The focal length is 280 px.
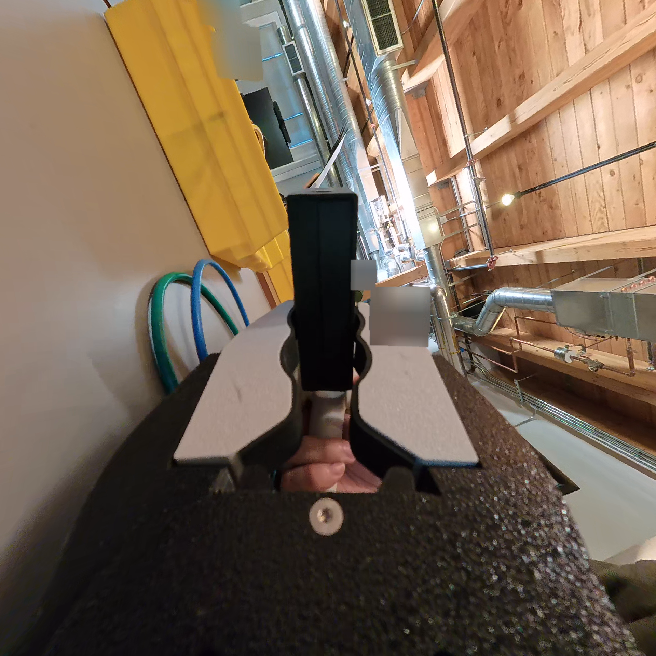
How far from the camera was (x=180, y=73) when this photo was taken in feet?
0.971

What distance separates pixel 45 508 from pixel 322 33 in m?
6.749

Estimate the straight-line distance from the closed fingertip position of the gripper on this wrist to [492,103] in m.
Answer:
4.056

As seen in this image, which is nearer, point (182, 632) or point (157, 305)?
point (182, 632)

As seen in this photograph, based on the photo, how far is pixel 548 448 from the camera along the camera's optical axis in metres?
2.829

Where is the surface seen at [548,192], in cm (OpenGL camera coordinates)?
(219.9, 135.2, -274.0)

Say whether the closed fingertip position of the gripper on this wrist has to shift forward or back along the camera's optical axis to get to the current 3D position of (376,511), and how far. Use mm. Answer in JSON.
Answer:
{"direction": "back", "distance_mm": 93}

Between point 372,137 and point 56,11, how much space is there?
225.93 inches

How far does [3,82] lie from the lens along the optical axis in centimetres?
11.7

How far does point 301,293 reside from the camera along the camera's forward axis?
110mm

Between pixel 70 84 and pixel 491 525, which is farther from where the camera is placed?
pixel 70 84

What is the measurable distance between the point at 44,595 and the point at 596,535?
10.621ft

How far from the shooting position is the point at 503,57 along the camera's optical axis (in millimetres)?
2632

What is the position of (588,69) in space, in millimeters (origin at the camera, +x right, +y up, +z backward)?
(1694, 1683, -1789)

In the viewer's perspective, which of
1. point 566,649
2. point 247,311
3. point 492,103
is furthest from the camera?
point 492,103

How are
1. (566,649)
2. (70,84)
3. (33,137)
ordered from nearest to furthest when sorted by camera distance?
(566,649), (33,137), (70,84)

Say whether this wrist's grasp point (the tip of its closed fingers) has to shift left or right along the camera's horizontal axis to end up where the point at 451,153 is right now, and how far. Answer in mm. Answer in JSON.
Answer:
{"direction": "right", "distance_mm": 1702}

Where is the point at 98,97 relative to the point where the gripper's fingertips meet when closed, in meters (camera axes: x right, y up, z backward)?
(-0.168, 0.159, -0.059)

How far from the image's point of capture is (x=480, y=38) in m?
2.788

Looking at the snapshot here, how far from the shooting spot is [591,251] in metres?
2.207

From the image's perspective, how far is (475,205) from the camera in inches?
148.44

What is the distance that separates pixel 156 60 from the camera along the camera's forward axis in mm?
294

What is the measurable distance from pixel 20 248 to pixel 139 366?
60mm

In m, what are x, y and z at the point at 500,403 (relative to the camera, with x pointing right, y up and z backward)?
(2.309, -1.016, -3.694)

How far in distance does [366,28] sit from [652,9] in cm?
268.9

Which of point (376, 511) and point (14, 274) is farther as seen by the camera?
point (14, 274)

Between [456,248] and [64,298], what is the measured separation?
4.848 m
